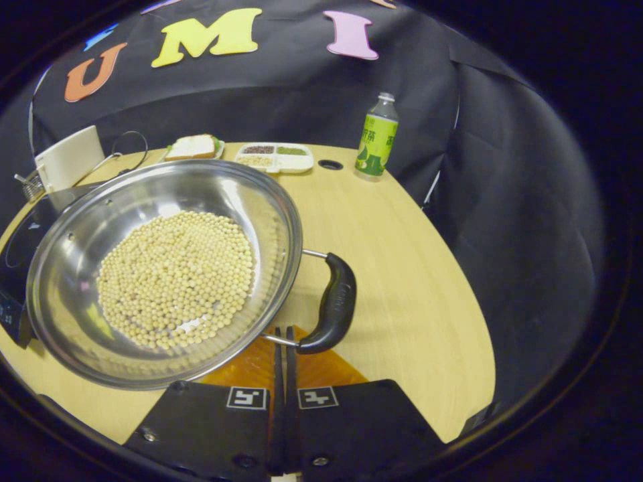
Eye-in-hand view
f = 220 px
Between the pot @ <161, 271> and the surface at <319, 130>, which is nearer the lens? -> The pot @ <161, 271>
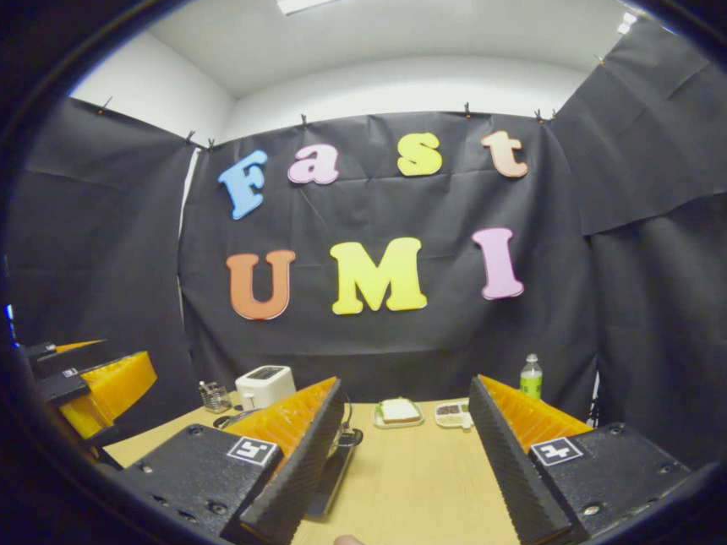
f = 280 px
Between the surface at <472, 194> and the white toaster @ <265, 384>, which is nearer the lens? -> The white toaster @ <265, 384>
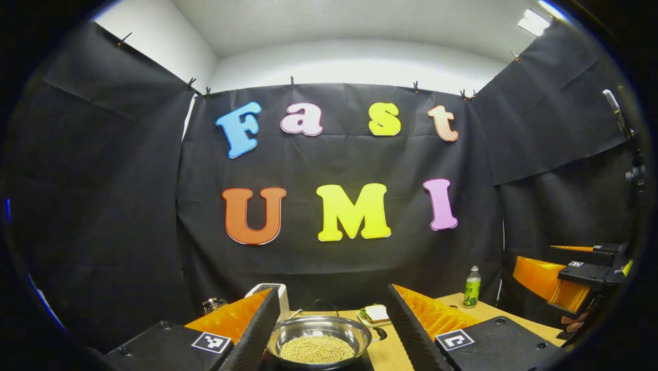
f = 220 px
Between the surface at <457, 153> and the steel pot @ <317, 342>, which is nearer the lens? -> The steel pot @ <317, 342>
